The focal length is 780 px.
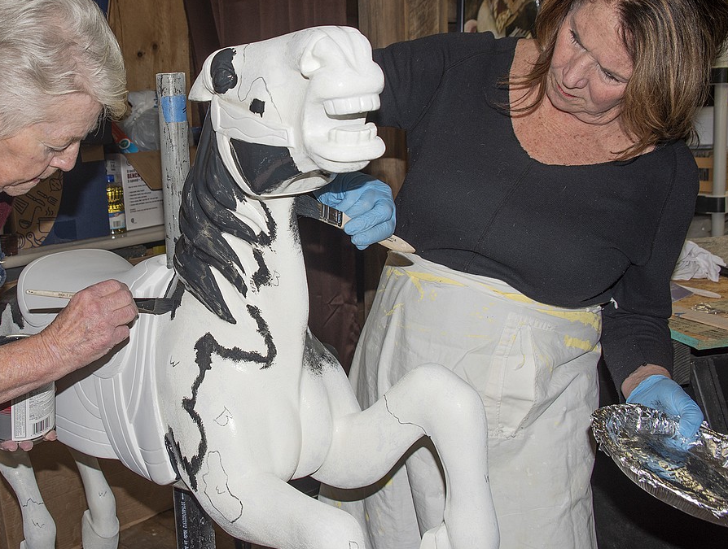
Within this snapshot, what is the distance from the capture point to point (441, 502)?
140 centimetres

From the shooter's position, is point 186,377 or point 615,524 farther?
point 615,524

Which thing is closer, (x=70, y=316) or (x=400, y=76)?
(x=70, y=316)

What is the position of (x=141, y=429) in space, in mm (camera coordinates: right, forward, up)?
(-341, 1184, -238)

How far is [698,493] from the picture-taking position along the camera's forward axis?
126 cm

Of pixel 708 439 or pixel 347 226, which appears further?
pixel 708 439

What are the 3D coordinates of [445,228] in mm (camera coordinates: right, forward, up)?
(148, 1419, 84)

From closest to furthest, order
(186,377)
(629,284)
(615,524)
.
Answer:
(186,377)
(629,284)
(615,524)

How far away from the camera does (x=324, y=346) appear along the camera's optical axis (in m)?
1.29

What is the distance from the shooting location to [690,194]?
147 cm

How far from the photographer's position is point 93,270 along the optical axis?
1394 mm

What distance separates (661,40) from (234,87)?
734 mm

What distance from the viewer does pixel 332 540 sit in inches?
39.2

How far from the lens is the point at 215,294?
108 cm

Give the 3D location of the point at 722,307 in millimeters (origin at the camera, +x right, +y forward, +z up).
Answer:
(954, 2124, -86)

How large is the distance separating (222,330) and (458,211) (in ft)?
1.72

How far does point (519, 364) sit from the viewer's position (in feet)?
4.63

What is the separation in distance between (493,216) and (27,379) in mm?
812

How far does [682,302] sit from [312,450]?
1396mm

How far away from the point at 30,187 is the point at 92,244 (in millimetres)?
1168

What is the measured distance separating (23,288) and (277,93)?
0.72m

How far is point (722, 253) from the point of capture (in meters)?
2.60

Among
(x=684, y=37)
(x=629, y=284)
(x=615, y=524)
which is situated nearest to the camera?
(x=684, y=37)
